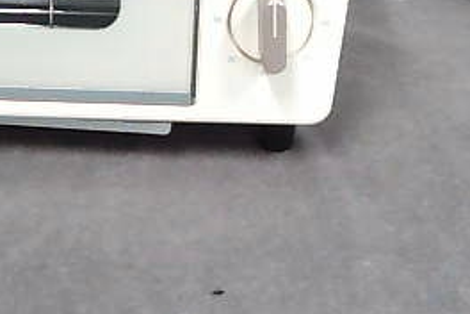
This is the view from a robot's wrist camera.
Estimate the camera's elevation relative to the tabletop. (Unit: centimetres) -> The camera is at 21.6 centimetres.
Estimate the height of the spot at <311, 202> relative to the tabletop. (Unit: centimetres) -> It's 0.0 centimetres up.
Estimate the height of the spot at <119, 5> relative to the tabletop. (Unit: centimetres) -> Its height is 8.1 centimetres.
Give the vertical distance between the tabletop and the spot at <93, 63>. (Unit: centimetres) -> Its height is 5.3 centimetres.
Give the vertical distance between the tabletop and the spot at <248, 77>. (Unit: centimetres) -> Its height is 5.2 centimetres.
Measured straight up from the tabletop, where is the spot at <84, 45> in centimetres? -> Its height is 6.1 centimetres.
